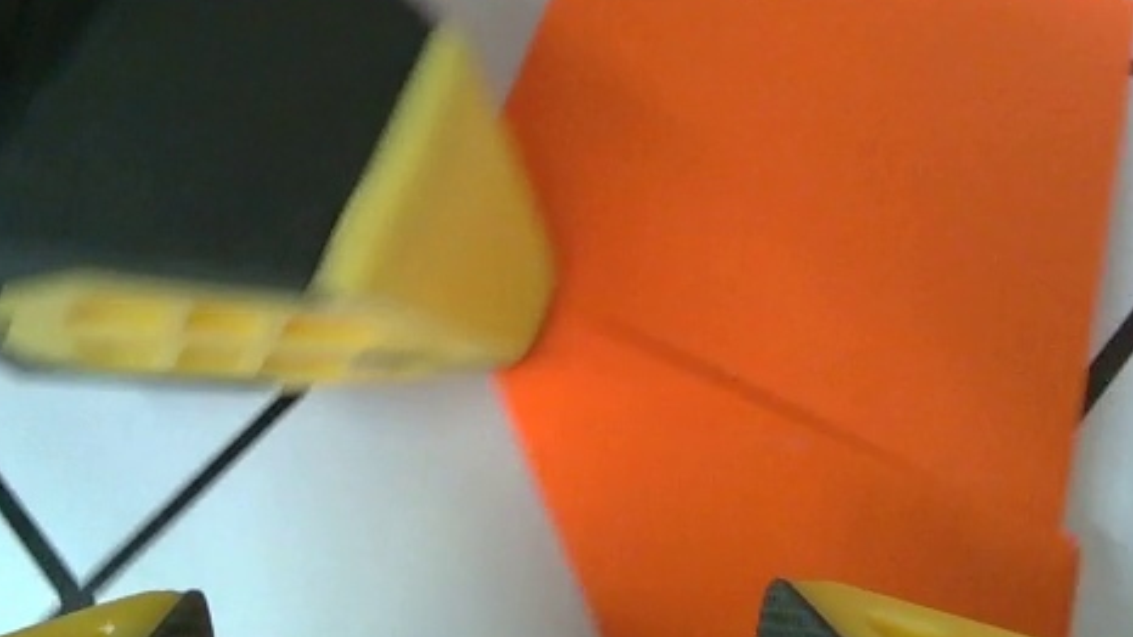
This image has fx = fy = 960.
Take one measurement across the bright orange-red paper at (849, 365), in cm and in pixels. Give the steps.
Physical size ≈ 8.2 cm
Edges: (551, 332), (1081, 391)
Apparent size = sqrt((1081 - 551)^2 + (391 - 332)^2) = 533 px
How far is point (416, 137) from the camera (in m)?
0.101
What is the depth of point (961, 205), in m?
0.163
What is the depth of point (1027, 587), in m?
0.134
